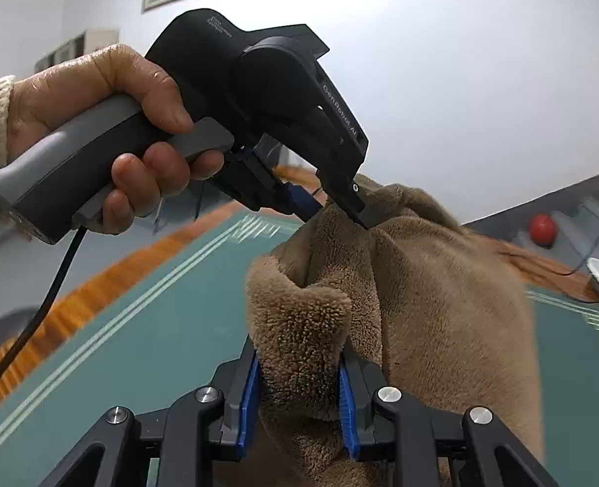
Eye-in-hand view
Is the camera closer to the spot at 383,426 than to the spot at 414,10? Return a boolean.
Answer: True
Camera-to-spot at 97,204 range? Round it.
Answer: Roughly 11 cm.
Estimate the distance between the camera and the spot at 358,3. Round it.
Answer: Roughly 145 cm.
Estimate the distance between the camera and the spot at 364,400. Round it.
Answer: Roughly 7 cm.
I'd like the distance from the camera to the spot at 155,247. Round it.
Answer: Roughly 42 cm.
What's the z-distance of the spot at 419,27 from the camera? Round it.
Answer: Roughly 139 cm.
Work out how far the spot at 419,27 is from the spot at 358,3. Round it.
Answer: Roughly 42 cm.
